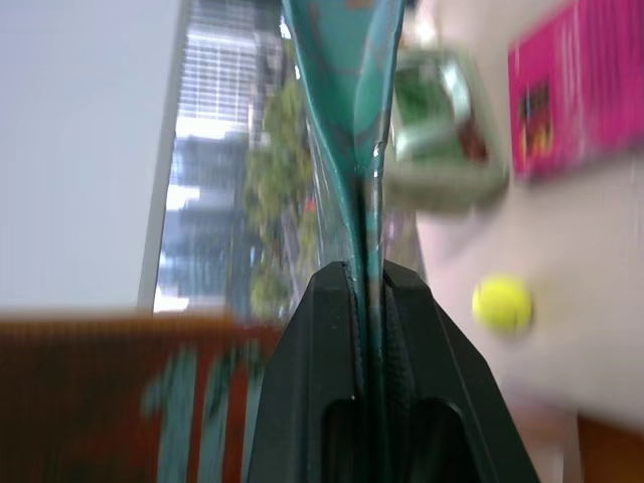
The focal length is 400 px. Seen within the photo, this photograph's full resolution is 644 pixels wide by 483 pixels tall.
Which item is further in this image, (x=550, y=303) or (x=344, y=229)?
(x=550, y=303)

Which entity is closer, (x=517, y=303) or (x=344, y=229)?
(x=344, y=229)

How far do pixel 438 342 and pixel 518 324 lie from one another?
40.1 centimetres

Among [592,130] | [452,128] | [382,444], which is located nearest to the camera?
[382,444]

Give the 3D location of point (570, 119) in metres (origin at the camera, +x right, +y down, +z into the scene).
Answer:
(0.218, -0.109, 0.345)

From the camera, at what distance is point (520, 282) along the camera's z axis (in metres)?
0.419

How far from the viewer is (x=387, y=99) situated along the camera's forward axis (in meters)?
0.098

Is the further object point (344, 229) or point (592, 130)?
point (592, 130)

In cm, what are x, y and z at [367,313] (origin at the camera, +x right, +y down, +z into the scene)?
(0.9, 1.3, 7.5)

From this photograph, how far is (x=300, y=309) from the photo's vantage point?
0.074 metres

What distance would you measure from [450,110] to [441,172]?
83mm

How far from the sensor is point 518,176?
426mm

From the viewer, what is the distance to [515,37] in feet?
1.458

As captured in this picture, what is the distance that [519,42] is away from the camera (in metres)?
0.409

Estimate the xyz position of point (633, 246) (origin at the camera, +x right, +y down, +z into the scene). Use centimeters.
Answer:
(24.4, 0.3, 30.7)

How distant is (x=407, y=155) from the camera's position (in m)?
0.441

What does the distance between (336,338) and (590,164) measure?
374mm

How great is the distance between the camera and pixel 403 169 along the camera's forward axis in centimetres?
45.0

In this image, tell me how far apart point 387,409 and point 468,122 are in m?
0.461

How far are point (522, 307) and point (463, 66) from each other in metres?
0.305

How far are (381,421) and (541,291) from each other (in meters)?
0.387

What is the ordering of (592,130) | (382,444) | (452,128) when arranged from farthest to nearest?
1. (452,128)
2. (592,130)
3. (382,444)

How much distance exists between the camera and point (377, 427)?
6.7 centimetres
